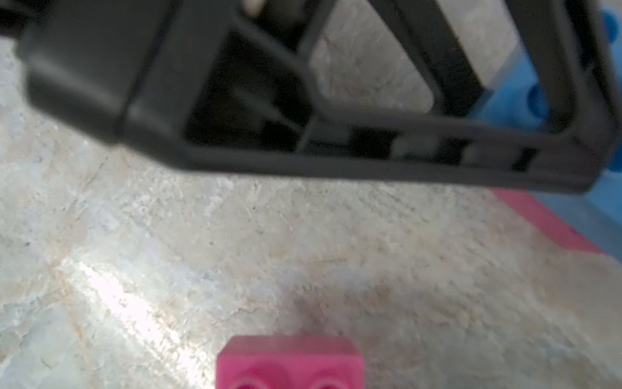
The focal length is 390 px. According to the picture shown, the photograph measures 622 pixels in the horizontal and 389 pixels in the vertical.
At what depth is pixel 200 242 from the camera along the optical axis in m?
0.13

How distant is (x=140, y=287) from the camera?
12.9cm

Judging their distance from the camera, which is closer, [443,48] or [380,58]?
[443,48]

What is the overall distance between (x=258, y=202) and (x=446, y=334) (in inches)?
2.73

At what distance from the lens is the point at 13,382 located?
0.13 meters

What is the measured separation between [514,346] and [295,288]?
0.07 m

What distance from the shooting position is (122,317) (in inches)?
5.08

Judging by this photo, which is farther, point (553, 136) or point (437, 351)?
point (437, 351)

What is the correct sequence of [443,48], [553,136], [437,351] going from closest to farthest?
[553,136] < [443,48] < [437,351]

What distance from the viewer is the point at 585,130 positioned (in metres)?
0.07

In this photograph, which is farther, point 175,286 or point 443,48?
point 175,286

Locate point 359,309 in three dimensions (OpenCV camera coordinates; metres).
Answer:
(0.015, 0.033, 0.122)

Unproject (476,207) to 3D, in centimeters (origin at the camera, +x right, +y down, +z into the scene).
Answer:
(5.0, 0.4, 12.2)

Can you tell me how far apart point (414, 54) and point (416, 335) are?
76 millimetres

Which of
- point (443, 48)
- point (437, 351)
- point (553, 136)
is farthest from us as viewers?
point (437, 351)

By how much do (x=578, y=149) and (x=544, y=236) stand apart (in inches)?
2.17

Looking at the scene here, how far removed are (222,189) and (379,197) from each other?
0.05 m

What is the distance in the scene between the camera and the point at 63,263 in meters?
0.13

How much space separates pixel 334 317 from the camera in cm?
12.3

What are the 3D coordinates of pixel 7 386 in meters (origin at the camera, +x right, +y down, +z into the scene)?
(-0.104, 0.061, 0.131)

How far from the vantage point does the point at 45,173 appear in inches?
5.30

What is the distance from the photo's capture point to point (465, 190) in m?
0.12
